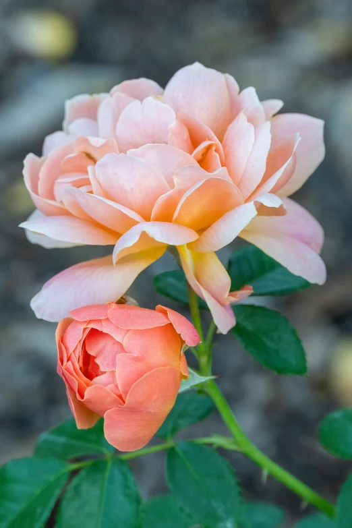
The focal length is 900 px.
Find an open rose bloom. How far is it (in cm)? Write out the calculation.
Position in the image: (173, 187)
Opposite edges: (22, 225), (321, 158)
Span in pixels = sqrt((321 - 22)^2 + (225 - 158)^2) = 306 px
Physical span ≈ 9.5 cm
Distance = focal length * physical span / span in pixels = 900 * 9.5 / 306 = 27.9 cm
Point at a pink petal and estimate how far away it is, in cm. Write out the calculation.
Position in the image: (90, 284)
Opposite edges: (32, 307), (164, 251)
Span in pixels = sqrt((164 - 32)^2 + (307 - 251)^2) = 143 px
Physical span ≈ 4.4 cm
Distance = focal length * physical span / span in pixels = 900 * 4.4 / 143 = 27.7 cm
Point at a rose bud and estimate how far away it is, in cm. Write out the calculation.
Position in the image: (123, 367)
Opposite edges: (118, 448), (127, 305)
Span in pixels = sqrt((127 - 118)^2 + (448 - 305)^2) = 143 px
Physical span ≈ 4.1 cm
Distance = focal length * physical span / span in pixels = 900 * 4.1 / 143 = 25.8 cm
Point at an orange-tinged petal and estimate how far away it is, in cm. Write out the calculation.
Position in the image: (143, 409)
Opposite edges: (113, 445), (176, 369)
Span in pixels = sqrt((176 - 113)^2 + (445 - 369)^2) = 99 px
Physical span ≈ 2.8 cm
Distance = focal length * physical span / span in pixels = 900 * 2.8 / 99 = 25.5 cm
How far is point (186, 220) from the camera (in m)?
0.276
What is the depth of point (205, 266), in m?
0.281
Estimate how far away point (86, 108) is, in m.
0.310
